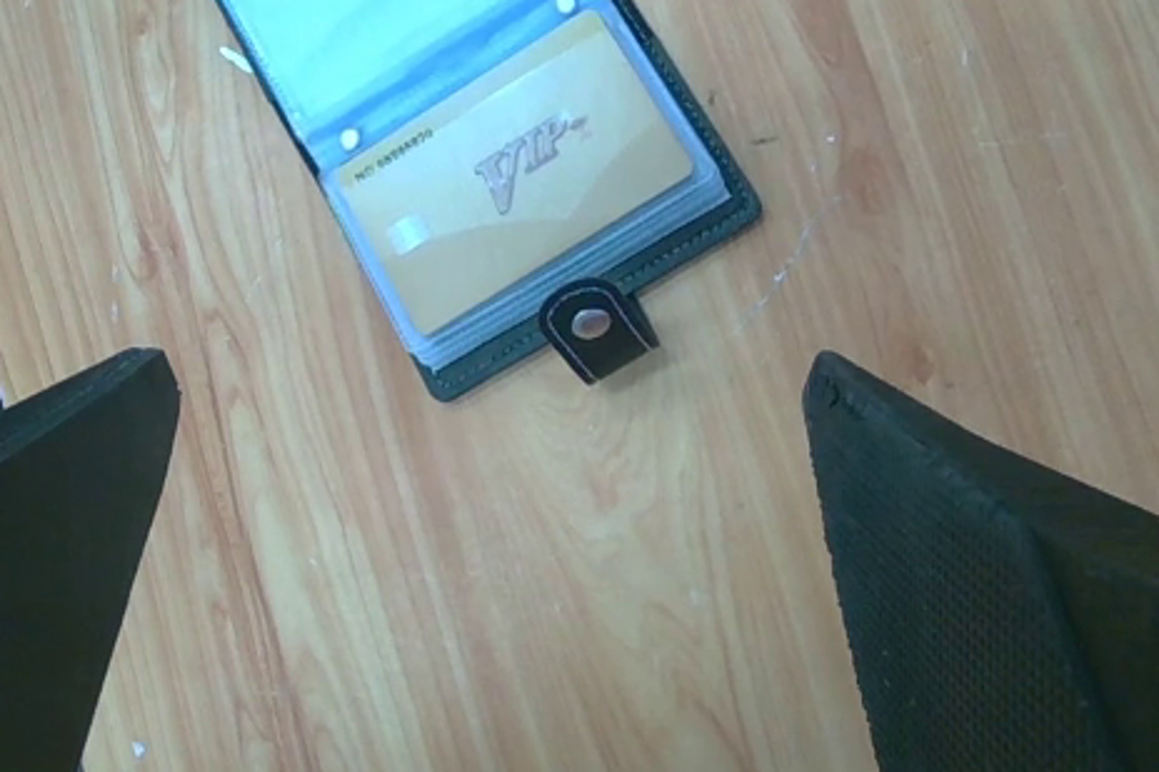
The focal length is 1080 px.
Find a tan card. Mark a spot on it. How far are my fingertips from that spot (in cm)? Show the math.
Where the fingertips would meet: pixel (476, 378), depth: about 14.9 cm
Tan card: pixel (548, 148), depth: about 28.7 cm
Forward = object depth - fingertip depth = 28.7 - 14.9 = 13.8 cm
Right of the fingertips: about 1.3 cm
Down from the fingertips: about -4.3 cm
Straight-line distance = sqrt(forward^2 + right^2 + down^2) = sqrt(13.8^2 + 1.3^2 + (-4.3)^2) = 14.5 cm
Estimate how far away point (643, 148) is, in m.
0.282
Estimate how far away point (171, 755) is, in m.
0.307
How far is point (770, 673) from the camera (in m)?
0.278
